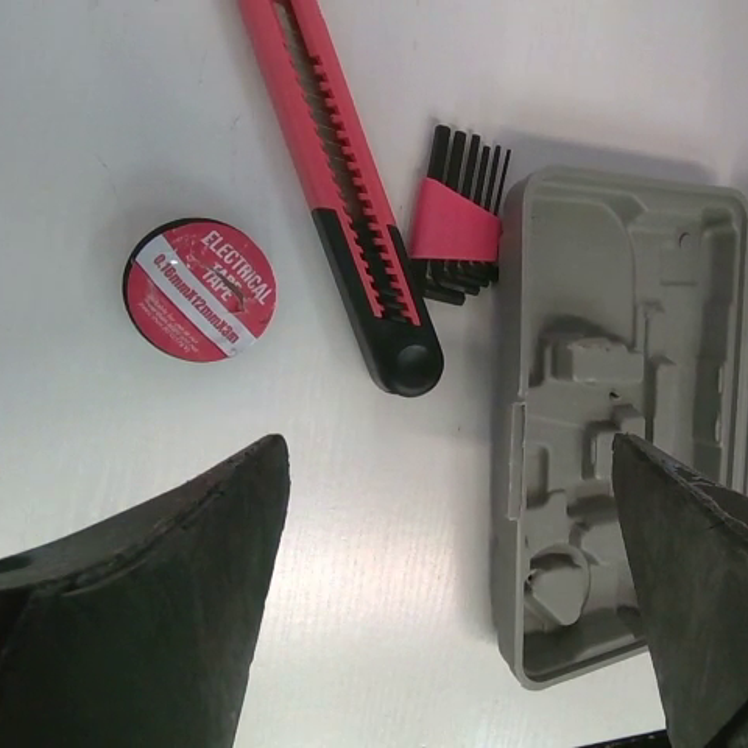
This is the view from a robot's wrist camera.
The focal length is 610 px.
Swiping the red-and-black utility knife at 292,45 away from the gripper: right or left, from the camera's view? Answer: Left.
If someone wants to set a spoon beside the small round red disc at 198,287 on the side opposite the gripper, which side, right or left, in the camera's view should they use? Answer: Left.
